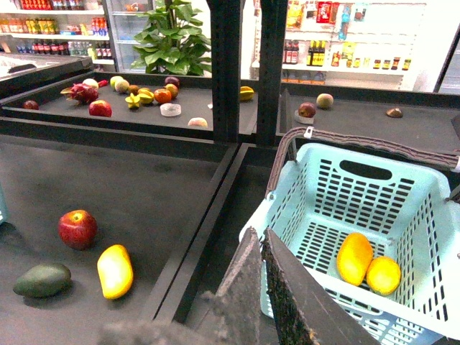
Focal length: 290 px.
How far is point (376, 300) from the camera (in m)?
0.33
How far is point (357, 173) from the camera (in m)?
0.63
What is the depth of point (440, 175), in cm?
55.3
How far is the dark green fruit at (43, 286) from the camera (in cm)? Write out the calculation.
Actual size ≈ 6.2 cm
Edge pixels: (37, 265), (47, 298)
Size in pixels = √((47 - 37)² + (298 - 265)²) = 34 px
Distance = focal length × actual size / size in pixels = 290 × 6.2 / 34 = 52.9 cm
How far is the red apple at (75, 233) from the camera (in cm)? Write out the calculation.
Actual size ≈ 8.2 cm
Edge pixels: (71, 247), (83, 210)
Size in pixels = √((83 - 71)² + (247 - 210)²) = 39 px
Distance = focal length × actual size / size in pixels = 290 × 8.2 / 39 = 61.0 cm
